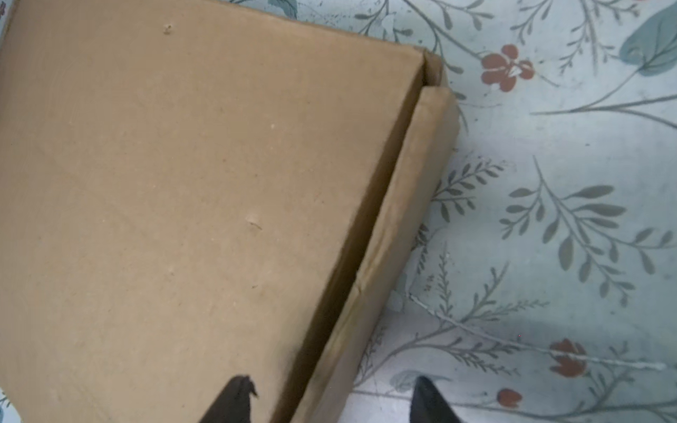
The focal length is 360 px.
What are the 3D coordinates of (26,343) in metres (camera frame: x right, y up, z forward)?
(-0.155, -0.061, 0.175)

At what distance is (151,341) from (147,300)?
14 millimetres

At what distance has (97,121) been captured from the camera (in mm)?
164

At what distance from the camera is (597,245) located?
0.128 metres

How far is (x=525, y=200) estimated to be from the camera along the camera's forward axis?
0.138 m

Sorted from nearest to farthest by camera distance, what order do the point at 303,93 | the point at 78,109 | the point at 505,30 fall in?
the point at 303,93, the point at 505,30, the point at 78,109

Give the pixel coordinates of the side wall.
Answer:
(412, 213)

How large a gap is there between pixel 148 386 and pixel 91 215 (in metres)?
0.077

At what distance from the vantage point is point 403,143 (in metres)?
0.103

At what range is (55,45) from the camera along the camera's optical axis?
0.187 m

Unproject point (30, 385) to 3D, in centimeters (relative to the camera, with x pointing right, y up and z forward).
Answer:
(-14.9, -7.8, 17.1)

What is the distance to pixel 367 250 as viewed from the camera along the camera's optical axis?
0.106 m

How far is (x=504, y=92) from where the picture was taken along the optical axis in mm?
143

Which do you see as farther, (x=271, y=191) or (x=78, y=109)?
(x=78, y=109)

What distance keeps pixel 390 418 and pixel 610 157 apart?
12.7 centimetres

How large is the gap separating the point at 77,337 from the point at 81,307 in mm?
13

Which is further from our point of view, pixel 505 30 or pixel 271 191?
pixel 505 30

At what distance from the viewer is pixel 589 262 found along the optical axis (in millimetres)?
129
